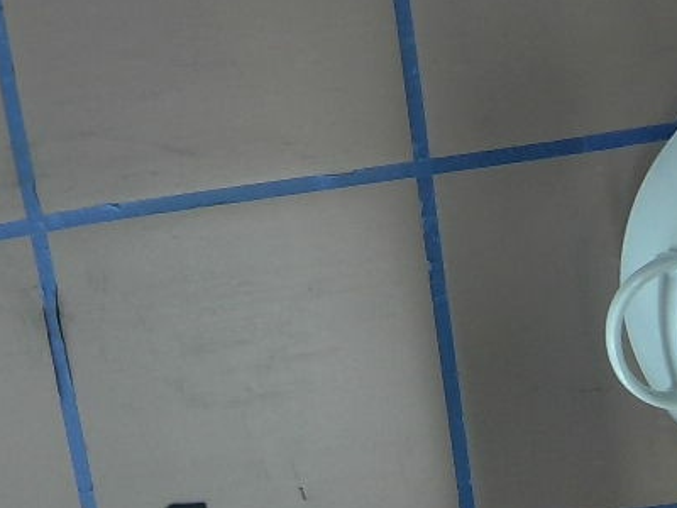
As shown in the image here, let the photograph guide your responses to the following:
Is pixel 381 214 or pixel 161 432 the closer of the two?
pixel 381 214

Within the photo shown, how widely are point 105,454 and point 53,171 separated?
18.2 cm

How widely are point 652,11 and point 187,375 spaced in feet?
1.175

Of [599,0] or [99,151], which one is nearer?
[599,0]

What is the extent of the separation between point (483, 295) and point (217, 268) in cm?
16.5

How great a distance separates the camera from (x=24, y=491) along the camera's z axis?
520 millimetres

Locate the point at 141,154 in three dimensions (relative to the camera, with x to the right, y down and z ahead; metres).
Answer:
(-0.119, -0.060, 0.482)

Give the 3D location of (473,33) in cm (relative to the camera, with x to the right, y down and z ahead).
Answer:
(7.9, -13.1, 45.6)

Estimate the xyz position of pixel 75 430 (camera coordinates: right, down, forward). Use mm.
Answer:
(-167, 112, 511)

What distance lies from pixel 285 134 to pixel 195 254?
0.093m

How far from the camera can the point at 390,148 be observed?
47.0 centimetres

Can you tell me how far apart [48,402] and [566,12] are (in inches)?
15.72

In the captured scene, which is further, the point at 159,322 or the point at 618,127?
the point at 159,322

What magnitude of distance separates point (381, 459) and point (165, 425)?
139 mm

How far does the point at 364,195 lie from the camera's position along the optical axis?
0.475 m

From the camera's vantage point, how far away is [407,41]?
46.0 centimetres

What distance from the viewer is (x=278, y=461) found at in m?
0.504

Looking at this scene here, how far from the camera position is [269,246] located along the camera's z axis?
0.484m

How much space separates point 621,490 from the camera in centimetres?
48.9

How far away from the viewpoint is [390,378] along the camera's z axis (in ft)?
1.609

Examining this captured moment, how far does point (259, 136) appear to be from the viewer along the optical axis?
475mm
